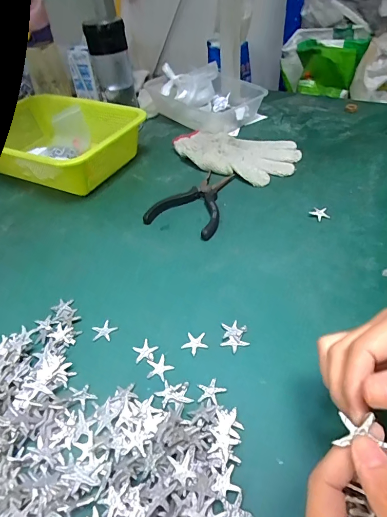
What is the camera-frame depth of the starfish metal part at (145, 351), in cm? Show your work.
Edges: (136, 364), (157, 346)
Physical size across the view ≈ 2.5 cm
Apparent size = √((157 − 136)² + (364 − 346)²) = 28 px
Focal length ≈ 350 px
Distance = focal length × physical size ÷ apparent size = 350 × 2.5 ÷ 28 = 31.2 cm
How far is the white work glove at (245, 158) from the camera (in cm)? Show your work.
Edges: (172, 142), (302, 157)
Physical size across the view ≈ 21.4 cm
Apparent size = √((302 − 172)² + (157 − 142)²) = 131 px
Distance = focal length × physical size ÷ apparent size = 350 × 21.4 ÷ 131 = 57.2 cm
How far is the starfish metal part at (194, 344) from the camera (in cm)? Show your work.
Edges: (181, 347), (207, 347)
Physical size across the view ≈ 2.5 cm
Apparent size = 207 − 181 = 26 px
Distance = focal length × physical size ÷ apparent size = 350 × 2.5 ÷ 26 = 33.7 cm
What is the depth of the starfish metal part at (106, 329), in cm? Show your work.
Edges: (91, 328), (117, 328)
Physical size across the view ≈ 2.6 cm
Apparent size = 117 − 91 = 26 px
Distance = focal length × physical size ÷ apparent size = 350 × 2.6 ÷ 26 = 35.0 cm
